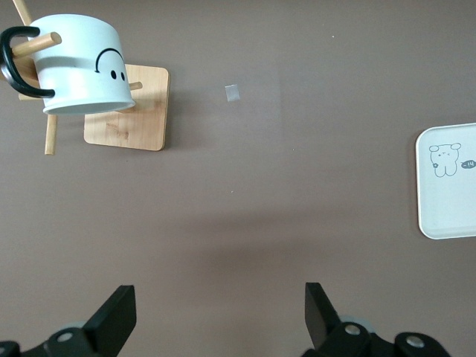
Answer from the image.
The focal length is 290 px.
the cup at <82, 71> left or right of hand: left
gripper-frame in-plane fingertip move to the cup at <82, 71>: left 6in, then up 6in
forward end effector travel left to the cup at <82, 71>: 5in
